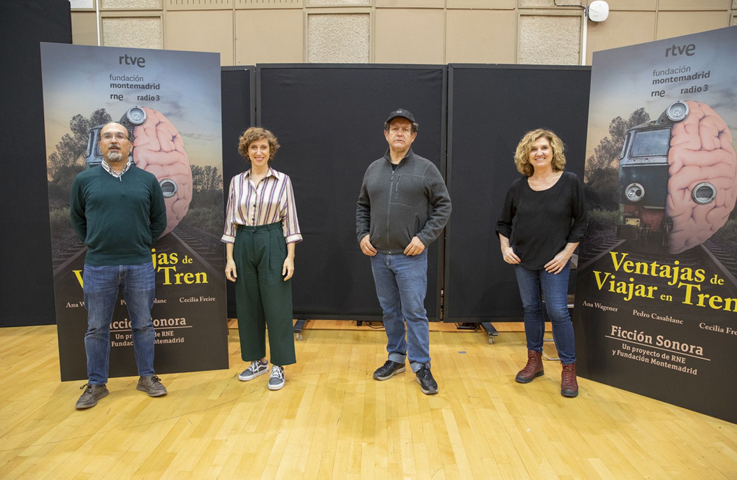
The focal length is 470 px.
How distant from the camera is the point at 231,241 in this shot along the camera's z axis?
2883mm

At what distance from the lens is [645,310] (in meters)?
2.83

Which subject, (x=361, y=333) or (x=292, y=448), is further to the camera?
(x=361, y=333)

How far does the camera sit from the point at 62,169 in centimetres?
294

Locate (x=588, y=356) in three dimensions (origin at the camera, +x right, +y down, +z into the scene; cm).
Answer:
(146, 77, 309)

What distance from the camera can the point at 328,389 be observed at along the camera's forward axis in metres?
2.93

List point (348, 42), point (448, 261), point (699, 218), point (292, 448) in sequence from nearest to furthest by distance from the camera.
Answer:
point (292, 448)
point (699, 218)
point (448, 261)
point (348, 42)

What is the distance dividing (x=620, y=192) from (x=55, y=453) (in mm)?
3388

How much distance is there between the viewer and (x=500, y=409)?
267cm

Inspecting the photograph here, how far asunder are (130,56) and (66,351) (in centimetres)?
189

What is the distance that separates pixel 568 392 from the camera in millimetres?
2828

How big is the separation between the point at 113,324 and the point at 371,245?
1.75 metres

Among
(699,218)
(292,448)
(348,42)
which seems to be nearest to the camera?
(292,448)

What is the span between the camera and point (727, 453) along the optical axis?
2217 mm

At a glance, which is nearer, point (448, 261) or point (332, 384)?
point (332, 384)

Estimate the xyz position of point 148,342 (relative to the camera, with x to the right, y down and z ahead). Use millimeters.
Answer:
(-1329, 615, 2818)

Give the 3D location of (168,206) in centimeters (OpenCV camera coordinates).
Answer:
(-129, -22, 302)

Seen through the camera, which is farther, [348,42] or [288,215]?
[348,42]

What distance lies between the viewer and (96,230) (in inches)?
101

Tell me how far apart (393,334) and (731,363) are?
1.91 meters

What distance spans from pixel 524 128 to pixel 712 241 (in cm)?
174

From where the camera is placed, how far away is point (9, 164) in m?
4.11

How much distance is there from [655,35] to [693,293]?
3.72 m
